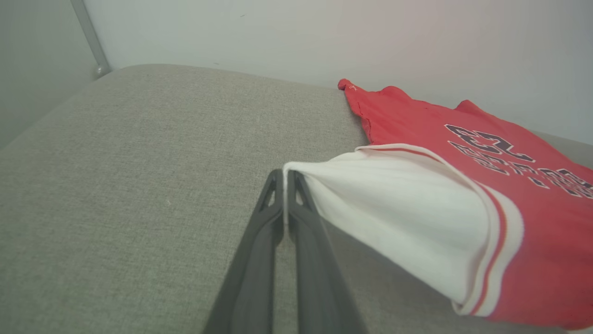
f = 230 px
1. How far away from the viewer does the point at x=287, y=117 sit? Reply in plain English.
The distance from the camera to the point at x=287, y=117 is 28.5 cm.
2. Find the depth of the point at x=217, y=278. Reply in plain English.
Along the camera's viewing axis, the point at x=217, y=278 is 14.9 cm out.
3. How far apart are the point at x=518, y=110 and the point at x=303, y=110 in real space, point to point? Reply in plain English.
The vector from the point at x=518, y=110 to the point at x=303, y=110 has a length of 59.2 cm.
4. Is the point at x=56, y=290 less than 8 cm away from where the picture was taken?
no
